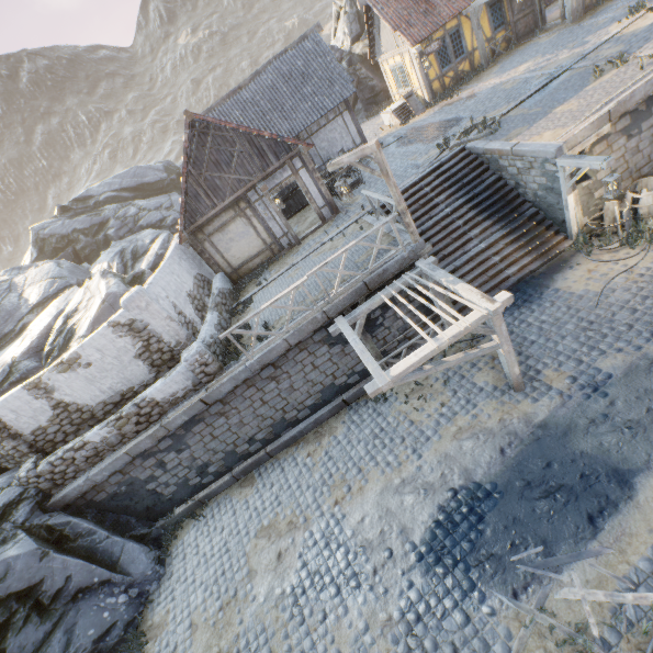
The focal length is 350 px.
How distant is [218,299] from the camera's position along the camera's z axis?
13.4 metres

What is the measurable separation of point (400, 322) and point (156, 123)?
260 ft

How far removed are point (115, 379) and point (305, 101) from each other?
1543 cm

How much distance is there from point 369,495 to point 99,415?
29.0ft

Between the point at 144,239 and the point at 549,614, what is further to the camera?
the point at 144,239

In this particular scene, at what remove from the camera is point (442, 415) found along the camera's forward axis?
9654mm

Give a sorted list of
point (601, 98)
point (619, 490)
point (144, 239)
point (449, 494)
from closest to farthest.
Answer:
point (619, 490), point (449, 494), point (601, 98), point (144, 239)

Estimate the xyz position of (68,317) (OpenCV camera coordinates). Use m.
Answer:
(-11.12, -0.36, 15.09)

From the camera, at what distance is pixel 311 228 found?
15496mm

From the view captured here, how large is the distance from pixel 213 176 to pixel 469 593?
47.0ft

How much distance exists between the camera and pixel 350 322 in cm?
987

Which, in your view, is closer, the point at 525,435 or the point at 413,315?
the point at 525,435

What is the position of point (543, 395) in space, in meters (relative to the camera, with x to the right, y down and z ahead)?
(5.34, 1.71, 8.62)

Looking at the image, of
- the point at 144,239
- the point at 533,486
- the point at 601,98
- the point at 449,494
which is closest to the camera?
the point at 533,486

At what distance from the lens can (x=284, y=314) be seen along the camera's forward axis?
1144 centimetres

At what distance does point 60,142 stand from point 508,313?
102 meters

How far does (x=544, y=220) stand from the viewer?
1206 centimetres

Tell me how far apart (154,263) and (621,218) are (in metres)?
21.6

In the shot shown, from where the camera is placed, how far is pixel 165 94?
79.3 m

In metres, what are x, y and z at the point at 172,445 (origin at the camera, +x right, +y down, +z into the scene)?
(-4.91, 3.80, 11.10)

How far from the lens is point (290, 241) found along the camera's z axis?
15.3m

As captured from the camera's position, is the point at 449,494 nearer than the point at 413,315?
Yes

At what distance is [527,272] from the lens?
38.1ft
